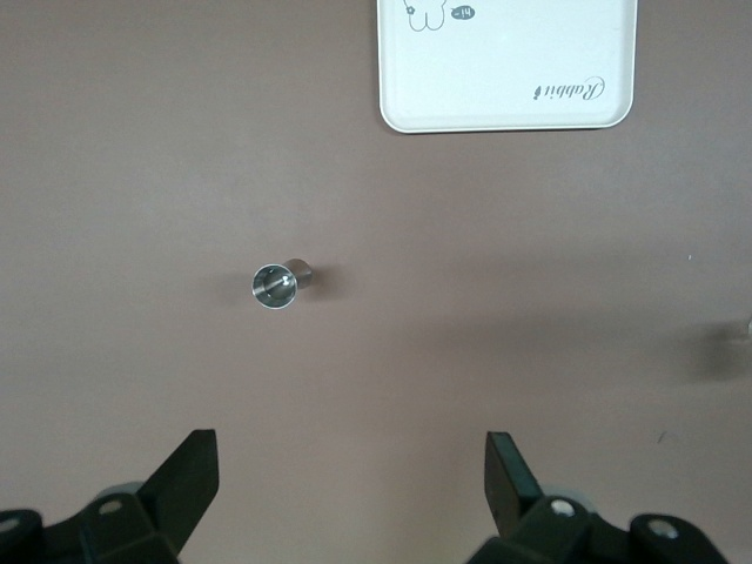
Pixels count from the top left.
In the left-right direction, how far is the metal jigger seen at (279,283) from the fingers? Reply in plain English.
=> Probably 10.0 centimetres left.
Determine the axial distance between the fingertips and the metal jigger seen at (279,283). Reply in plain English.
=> Something like 33.5 centimetres.
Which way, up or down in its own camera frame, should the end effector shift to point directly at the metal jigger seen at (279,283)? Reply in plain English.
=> Up in the wrist-cam view.
